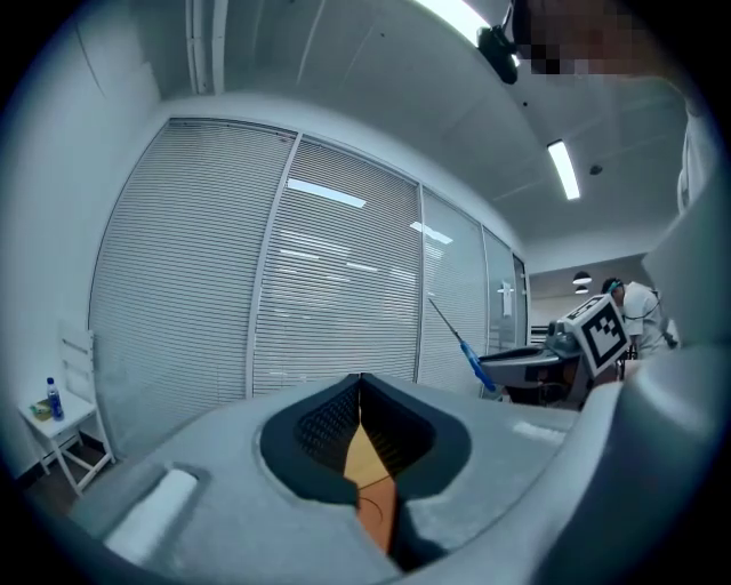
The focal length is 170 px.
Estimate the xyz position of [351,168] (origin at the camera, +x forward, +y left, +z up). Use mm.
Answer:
(1137, 93, 916)

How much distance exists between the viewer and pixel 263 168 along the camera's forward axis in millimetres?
856

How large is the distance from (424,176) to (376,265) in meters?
1.17

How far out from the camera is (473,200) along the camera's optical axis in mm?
1919

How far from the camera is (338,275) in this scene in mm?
1011

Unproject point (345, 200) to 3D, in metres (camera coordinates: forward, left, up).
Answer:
(1.085, 0.122, 0.608)

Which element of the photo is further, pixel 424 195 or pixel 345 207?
pixel 424 195

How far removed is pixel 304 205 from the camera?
0.95 meters

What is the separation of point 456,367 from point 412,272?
3.280ft

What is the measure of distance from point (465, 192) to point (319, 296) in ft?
7.25

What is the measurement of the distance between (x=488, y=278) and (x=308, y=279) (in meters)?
2.04

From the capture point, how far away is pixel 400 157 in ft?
4.54

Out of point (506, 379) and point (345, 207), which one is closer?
point (506, 379)

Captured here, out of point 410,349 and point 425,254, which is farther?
point 425,254

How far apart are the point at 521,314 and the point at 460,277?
2.00 meters

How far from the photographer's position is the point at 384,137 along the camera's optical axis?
133.2 centimetres

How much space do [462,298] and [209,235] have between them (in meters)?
1.99

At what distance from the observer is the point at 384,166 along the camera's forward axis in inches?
49.95

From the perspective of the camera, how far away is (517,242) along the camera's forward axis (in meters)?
2.64

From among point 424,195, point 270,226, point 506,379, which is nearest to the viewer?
point 506,379

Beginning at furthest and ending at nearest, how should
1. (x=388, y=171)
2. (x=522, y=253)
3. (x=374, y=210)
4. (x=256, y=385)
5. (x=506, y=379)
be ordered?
(x=522, y=253), (x=388, y=171), (x=374, y=210), (x=256, y=385), (x=506, y=379)

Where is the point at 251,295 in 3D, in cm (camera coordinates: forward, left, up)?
(78.5, 56.5, -2.5)

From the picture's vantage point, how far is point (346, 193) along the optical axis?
109.4cm
